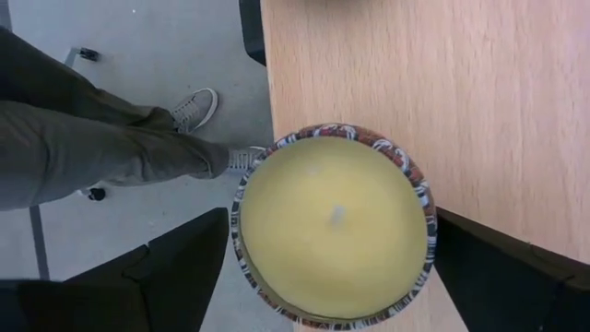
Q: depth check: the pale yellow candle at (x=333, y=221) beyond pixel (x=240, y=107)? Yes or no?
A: no
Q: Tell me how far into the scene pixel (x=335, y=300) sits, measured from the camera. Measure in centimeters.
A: 8.4
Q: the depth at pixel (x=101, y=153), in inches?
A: 25.5
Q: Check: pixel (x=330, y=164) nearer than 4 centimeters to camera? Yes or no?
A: no
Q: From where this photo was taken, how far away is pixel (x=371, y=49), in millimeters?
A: 106
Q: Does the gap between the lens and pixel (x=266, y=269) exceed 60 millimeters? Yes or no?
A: yes
